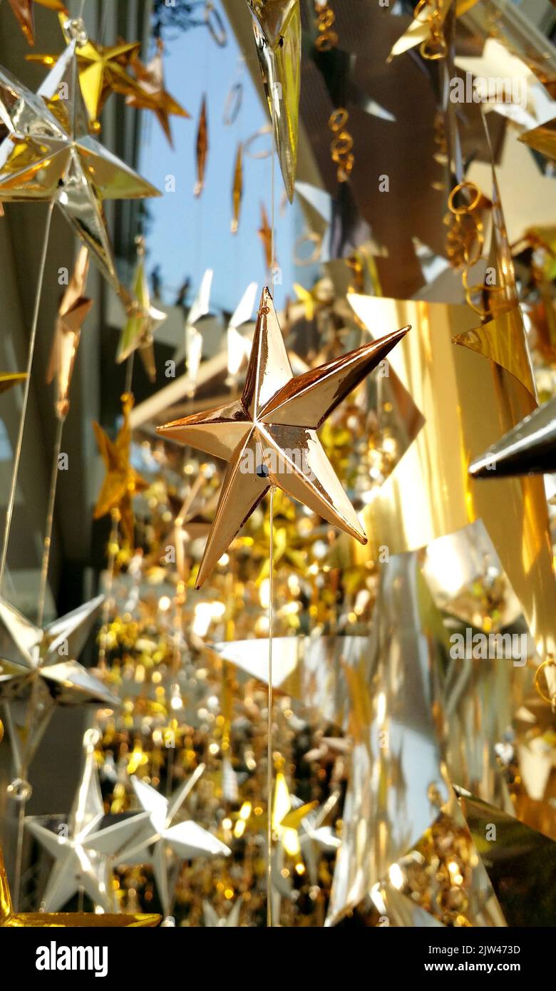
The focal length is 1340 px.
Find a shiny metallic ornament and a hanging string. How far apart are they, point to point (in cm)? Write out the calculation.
Shiny metallic ornament: pixel (279, 432), depth ≈ 60.6 cm
Hanging string: pixel (269, 714), depth ≈ 60.4 cm
Difference across the image ≈ 12.7 cm
Depth difference = 60.6 − 60.4 = 0.2 cm
Straight-line distance = √(difference across the image² + depth difference²) = √(12.7² + 0.2²) = 12.7 cm
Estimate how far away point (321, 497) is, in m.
0.596
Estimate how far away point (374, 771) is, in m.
0.757
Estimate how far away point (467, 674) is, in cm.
74.2
